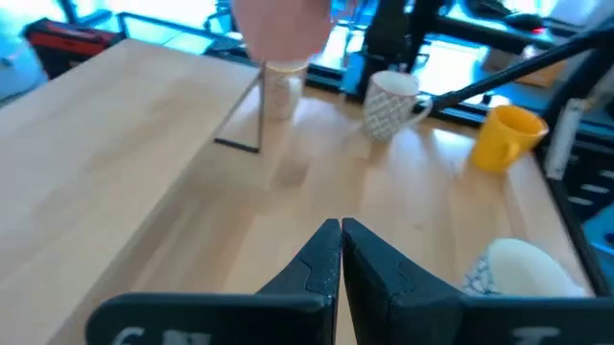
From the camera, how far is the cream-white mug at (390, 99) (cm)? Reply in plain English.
Roughly 51.6 cm from the viewpoint.
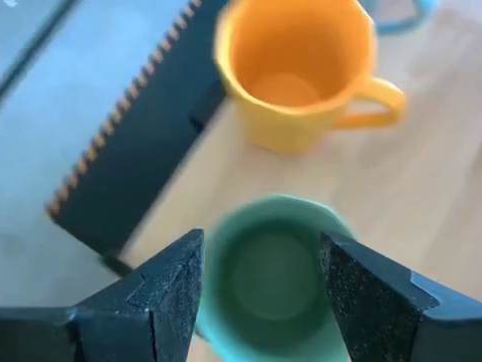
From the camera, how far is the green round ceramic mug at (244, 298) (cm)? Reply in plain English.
Roughly 17.4 cm from the viewpoint.
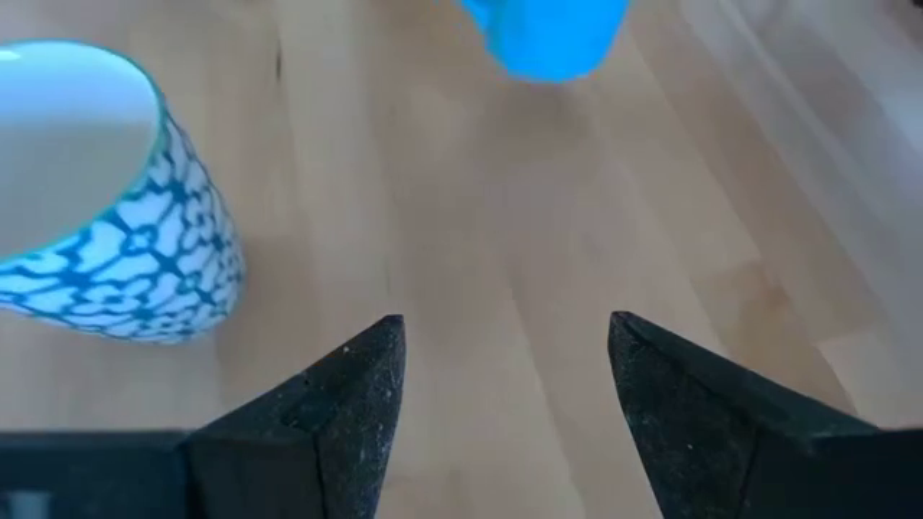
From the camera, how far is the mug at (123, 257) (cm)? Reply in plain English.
Roughly 14.3 cm from the viewpoint.
